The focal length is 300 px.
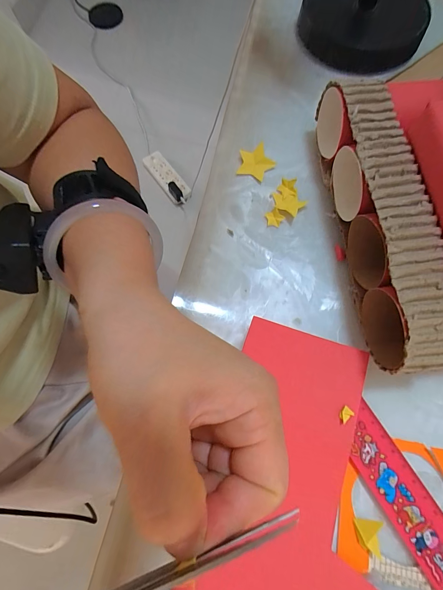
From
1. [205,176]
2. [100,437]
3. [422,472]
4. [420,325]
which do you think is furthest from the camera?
[205,176]

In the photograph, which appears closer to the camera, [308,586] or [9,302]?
[308,586]

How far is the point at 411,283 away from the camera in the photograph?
0.177 m

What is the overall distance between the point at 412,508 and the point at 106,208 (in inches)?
10.17

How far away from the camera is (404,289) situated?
0.176 meters

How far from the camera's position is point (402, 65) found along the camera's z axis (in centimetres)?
30.9

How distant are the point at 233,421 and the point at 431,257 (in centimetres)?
15.3

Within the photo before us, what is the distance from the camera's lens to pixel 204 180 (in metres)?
1.053

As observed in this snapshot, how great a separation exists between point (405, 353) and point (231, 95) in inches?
10.36

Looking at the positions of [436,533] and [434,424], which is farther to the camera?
[434,424]

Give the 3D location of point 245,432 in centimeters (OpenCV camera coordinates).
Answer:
(0.9, 5.4, 11.8)

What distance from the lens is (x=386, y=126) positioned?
0.211 metres

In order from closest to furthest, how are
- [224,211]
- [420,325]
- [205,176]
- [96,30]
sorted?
[420,325] → [224,211] → [205,176] → [96,30]

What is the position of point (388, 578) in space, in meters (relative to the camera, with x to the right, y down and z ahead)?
(0.099, 0.168, 0.180)

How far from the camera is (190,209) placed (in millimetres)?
1140

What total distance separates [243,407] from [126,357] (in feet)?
0.156

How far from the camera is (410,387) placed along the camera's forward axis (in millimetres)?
214

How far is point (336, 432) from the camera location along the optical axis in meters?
0.200

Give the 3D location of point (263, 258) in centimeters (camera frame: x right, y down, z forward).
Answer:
(3.4, -2.9, 24.3)

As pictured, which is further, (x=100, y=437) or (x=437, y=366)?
(x=100, y=437)

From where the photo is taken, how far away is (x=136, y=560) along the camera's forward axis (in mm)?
184

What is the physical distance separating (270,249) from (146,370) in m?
0.167

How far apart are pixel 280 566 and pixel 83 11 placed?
2.154 metres
